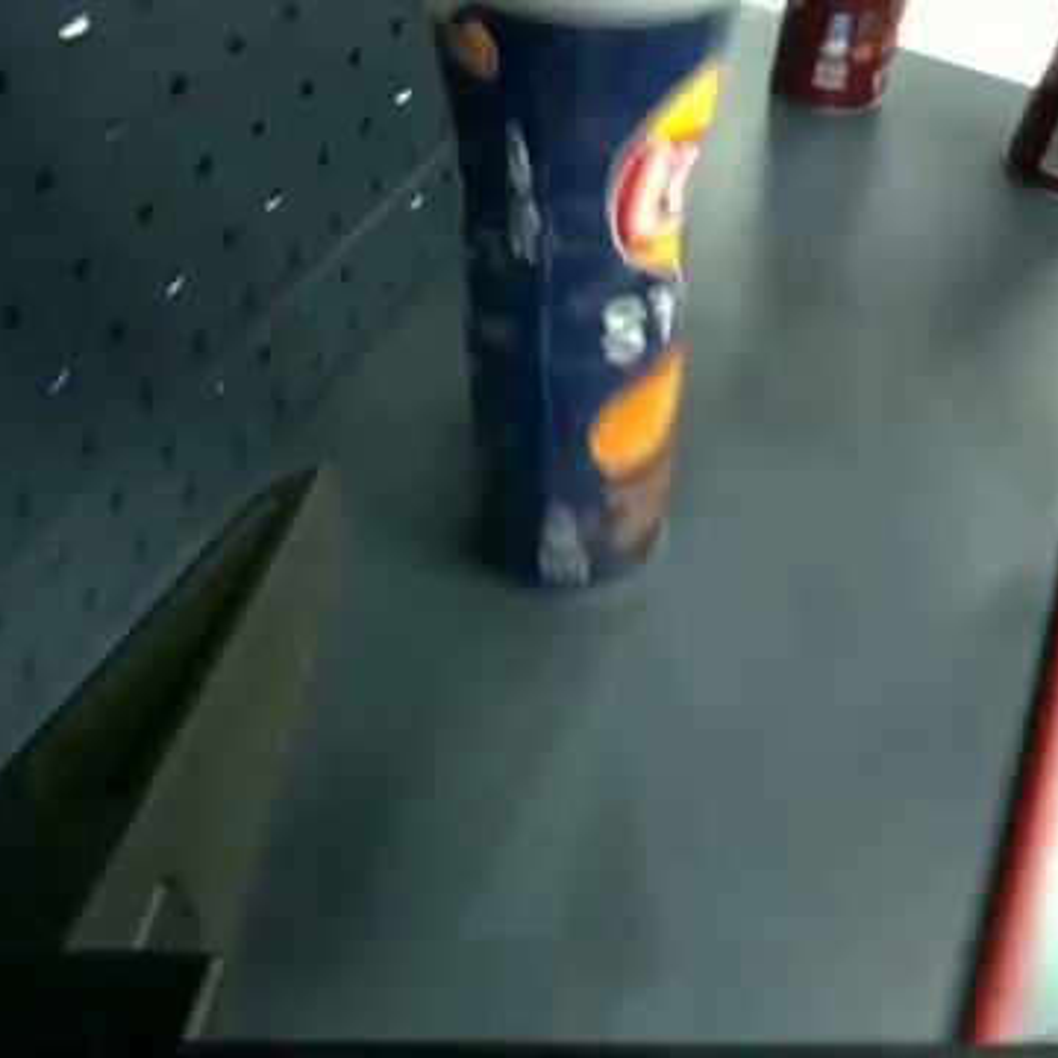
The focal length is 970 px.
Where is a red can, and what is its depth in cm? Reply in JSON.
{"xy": [827, 74], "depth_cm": 50.7}
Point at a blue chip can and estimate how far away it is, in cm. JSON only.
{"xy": [577, 74], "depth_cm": 18.2}
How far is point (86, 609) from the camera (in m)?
0.310
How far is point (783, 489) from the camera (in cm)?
36.9
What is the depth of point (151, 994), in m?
0.062
